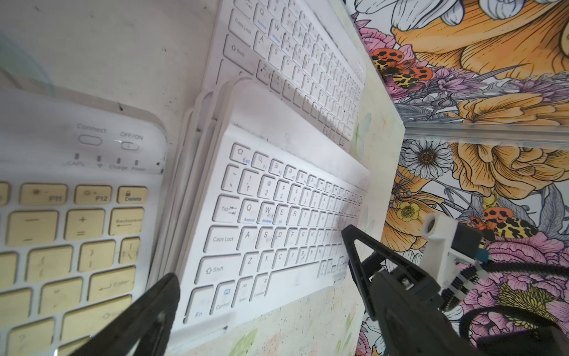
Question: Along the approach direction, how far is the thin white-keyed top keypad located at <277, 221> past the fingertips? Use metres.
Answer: 0.061 metres

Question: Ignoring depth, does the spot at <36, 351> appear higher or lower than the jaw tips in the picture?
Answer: Lower

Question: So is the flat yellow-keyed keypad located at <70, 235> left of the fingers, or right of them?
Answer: Left

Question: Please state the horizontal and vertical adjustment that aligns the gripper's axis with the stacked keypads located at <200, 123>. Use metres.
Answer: Left: 0.047 metres; up: 0.058 metres

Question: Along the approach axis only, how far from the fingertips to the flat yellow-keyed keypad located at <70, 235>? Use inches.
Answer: 0.5 inches

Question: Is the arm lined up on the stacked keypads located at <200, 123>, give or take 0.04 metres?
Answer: No

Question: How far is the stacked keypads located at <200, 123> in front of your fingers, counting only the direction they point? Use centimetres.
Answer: 5.8 centimetres

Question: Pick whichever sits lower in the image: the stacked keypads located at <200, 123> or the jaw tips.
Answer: The jaw tips

